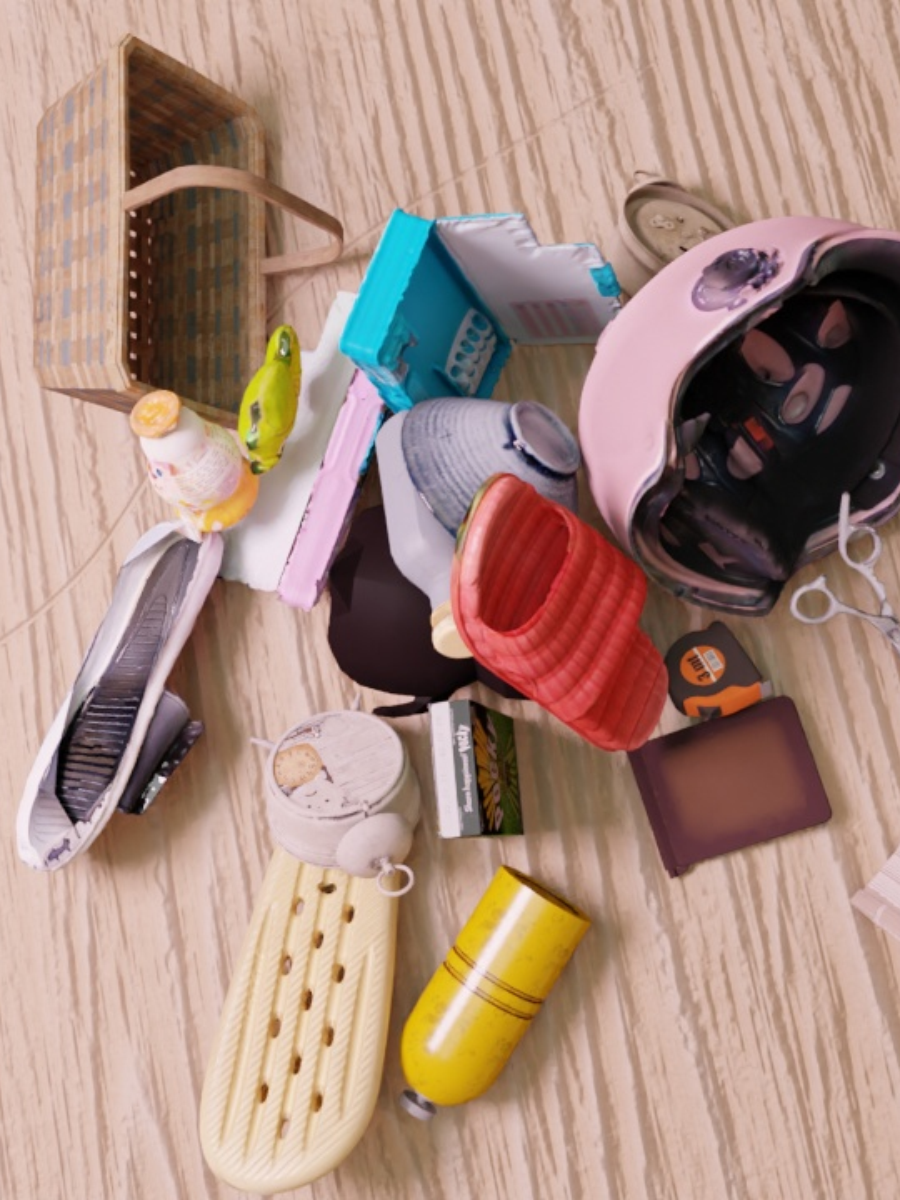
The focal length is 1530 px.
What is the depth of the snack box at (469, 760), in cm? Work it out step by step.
Endpoints: (467, 698), (477, 837)
Real span ≈ 8.8 cm
Span in pixels = √((477 − 467)² + (837 − 698)²) = 139 px
Depth = focal length × real span ÷ span in pixels = 1530 × 8.8 ÷ 139 = 96.9 cm
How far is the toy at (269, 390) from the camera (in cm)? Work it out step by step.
Endpoints: (285, 324), (255, 474)
Real span ≈ 10.3 cm
Span in pixels = √((285 − 255)² + (474 − 324)²) = 153 px
Depth = focal length × real span ÷ span in pixels = 1530 × 10.3 ÷ 153 = 103.0 cm
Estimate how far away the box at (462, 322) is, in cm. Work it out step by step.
Endpoints: (352, 306), (621, 306)
Real span ≈ 17.1 cm
Span in pixels = 621 − 352 = 269 px
Depth = focal length × real span ÷ span in pixels = 1530 × 17.1 ÷ 269 = 97.3 cm
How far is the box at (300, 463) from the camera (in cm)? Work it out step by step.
Endpoints: (354, 293), (243, 584)
Real span ≈ 21.6 cm
Span in pixels = √((354 − 243)² + (584 − 293)²) = 311 px
Depth = focal length × real span ÷ span in pixels = 1530 × 21.6 ÷ 311 = 106.3 cm
